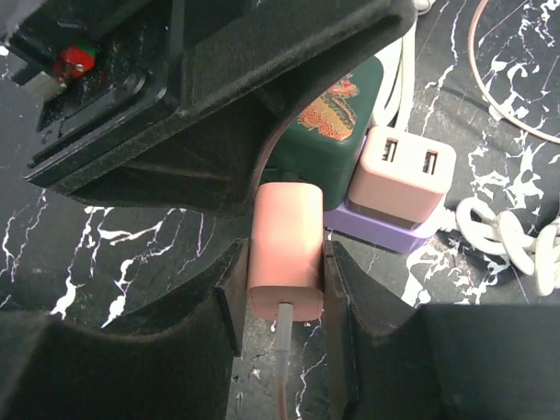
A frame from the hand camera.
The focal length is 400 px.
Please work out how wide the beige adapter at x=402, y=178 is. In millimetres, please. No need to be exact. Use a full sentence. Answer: Side to side, the width of the beige adapter at x=402, y=178 is about 39 millimetres.
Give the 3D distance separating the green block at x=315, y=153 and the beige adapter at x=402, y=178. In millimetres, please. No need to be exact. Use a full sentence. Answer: Going straight from the green block at x=315, y=153 to the beige adapter at x=402, y=178 covers 39 millimetres.
